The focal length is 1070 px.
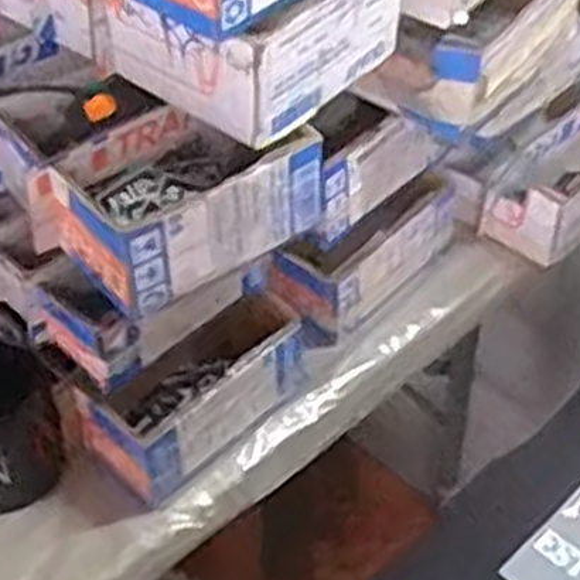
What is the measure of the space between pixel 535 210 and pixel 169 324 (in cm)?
34.3

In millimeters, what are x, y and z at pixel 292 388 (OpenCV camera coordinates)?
(1, 77, 859)

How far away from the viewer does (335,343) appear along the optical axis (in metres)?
0.89

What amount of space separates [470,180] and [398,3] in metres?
0.27

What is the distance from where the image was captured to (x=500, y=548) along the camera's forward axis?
0.60 meters

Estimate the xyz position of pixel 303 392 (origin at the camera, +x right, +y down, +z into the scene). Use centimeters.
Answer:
(1.0, 8.1, 86.0)

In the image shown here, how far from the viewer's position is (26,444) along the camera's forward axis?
0.79 m

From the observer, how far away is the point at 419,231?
90.4 cm

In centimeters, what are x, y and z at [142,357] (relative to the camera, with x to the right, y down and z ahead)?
(-10.5, 4.7, 75.8)

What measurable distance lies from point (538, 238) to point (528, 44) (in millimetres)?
187

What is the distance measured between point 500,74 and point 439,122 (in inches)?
2.20

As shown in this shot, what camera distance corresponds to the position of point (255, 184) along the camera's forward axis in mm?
678

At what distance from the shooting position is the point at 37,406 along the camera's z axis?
782mm

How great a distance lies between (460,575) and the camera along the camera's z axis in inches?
23.00

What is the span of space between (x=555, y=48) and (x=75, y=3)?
39.3cm

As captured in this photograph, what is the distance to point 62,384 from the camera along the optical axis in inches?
30.77

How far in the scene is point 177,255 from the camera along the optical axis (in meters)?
0.66
